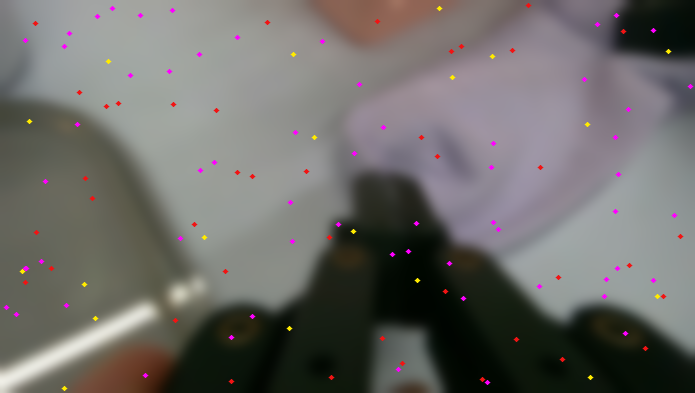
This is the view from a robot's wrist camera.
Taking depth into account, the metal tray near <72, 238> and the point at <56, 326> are 2.3 centimeters apart.
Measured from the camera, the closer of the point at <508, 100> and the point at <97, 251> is the point at <97, 251>.
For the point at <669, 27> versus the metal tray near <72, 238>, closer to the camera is the metal tray near <72, 238>.
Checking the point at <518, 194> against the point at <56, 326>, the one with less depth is the point at <56, 326>.
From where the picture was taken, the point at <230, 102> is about 12.9 centimeters away.
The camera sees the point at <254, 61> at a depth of 13.9 centimeters.
